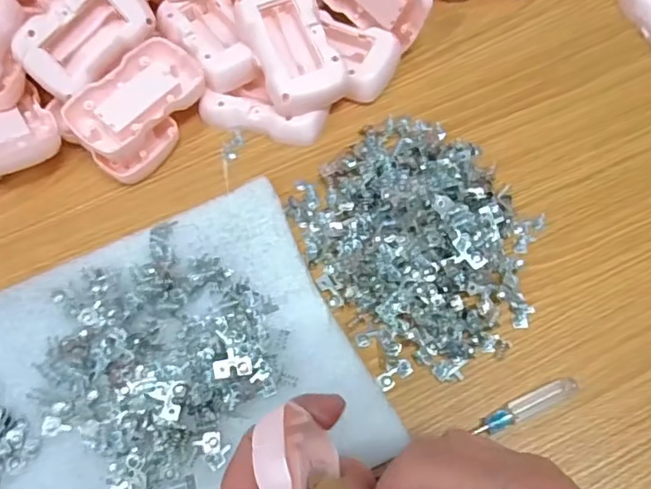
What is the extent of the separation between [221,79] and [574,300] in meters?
0.265

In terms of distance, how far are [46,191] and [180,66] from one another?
12.3cm

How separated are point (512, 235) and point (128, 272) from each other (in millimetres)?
234

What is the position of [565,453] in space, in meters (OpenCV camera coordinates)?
(0.126, 0.109, 0.288)

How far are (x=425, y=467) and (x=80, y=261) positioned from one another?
240mm

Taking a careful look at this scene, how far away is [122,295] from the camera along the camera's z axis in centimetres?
32.2

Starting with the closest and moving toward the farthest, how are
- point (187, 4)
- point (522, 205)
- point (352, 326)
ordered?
point (352, 326), point (522, 205), point (187, 4)

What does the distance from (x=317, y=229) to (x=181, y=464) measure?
0.155 meters

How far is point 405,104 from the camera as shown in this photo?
1.302ft

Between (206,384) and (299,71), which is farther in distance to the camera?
(299,71)

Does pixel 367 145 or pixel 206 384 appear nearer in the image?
pixel 206 384

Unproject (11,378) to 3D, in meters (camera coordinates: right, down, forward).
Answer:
(-0.173, 0.074, 0.303)

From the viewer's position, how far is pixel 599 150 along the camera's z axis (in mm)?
377

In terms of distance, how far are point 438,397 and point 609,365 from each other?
0.324ft

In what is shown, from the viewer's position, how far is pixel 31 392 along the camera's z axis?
0.299m

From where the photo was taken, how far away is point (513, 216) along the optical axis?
1.147 feet

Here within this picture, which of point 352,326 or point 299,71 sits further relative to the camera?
point 299,71

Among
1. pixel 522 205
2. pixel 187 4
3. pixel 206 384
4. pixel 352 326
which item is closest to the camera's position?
pixel 206 384

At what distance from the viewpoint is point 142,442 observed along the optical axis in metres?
0.283

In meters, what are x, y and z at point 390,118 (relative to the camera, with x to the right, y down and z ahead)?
(0.043, -0.085, 0.385)

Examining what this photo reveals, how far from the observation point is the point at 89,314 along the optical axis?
319 mm

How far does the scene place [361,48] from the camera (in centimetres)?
40.1

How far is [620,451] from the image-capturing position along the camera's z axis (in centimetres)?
28.9
